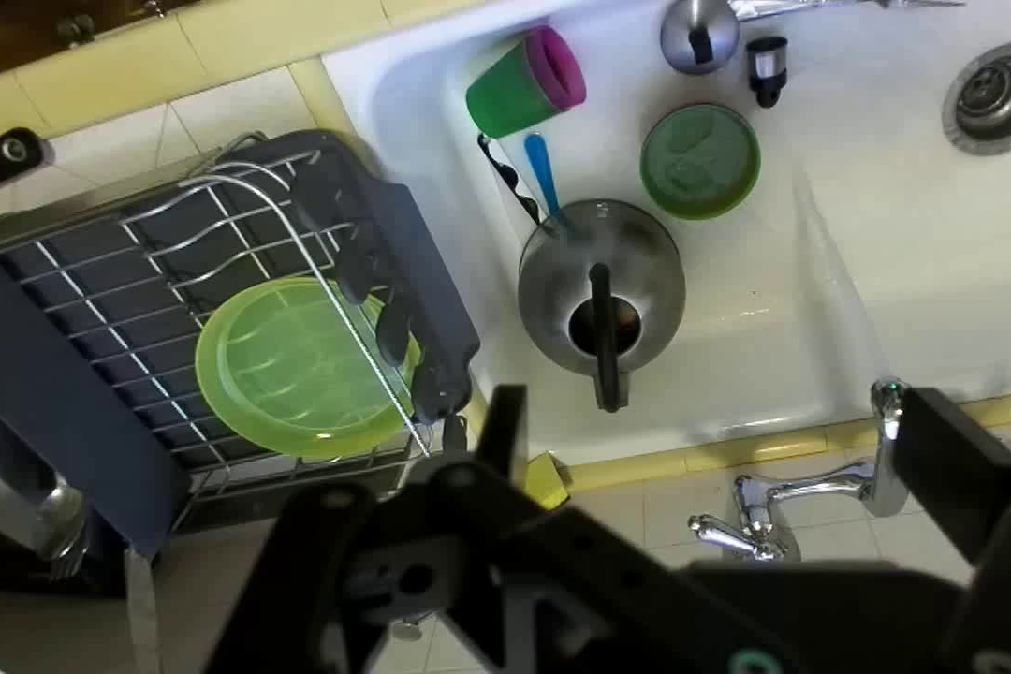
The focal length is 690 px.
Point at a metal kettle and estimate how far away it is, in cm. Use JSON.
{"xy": [601, 288], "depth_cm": 63.0}
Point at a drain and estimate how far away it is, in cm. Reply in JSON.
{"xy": [1005, 90], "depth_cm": 67.8}
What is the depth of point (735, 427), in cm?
76.4
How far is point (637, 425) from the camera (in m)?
0.789
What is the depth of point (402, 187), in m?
0.572
